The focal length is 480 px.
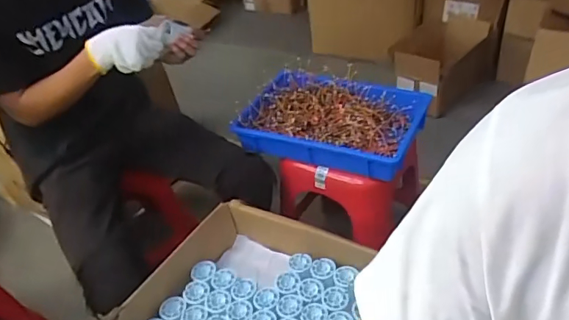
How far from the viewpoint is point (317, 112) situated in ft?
4.116

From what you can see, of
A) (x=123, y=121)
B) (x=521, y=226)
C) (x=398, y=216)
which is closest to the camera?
(x=521, y=226)

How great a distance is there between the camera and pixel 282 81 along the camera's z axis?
4.577 ft

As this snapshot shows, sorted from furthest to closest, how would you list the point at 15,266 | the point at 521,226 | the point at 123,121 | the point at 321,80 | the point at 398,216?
the point at 15,266 → the point at 398,216 → the point at 321,80 → the point at 123,121 → the point at 521,226

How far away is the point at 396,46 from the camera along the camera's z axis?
7.079 ft

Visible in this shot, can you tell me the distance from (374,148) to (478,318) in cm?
89.1

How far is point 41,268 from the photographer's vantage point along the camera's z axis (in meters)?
1.873

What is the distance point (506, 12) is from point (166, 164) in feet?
6.307

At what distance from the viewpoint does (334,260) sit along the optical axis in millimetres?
1047

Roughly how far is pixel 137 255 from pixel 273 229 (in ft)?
0.992

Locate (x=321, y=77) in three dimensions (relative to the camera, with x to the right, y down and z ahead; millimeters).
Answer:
(109, -235, 1376)

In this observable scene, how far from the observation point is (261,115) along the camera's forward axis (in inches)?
51.14

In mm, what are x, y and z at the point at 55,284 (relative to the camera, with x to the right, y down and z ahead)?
(-840, 460, 1798)

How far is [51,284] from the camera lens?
181.0 centimetres

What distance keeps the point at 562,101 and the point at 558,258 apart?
82 millimetres

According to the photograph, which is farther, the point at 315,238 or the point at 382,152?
the point at 382,152

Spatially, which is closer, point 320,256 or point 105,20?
point 320,256

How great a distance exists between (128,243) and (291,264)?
14.00 inches

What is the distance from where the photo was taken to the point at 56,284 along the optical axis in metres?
1.799

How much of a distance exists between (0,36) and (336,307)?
2.742ft

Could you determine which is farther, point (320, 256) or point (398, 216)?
point (398, 216)

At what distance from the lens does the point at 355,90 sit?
51.02 inches

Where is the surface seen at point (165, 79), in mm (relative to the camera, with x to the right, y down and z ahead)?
(-407, -276, 1692)
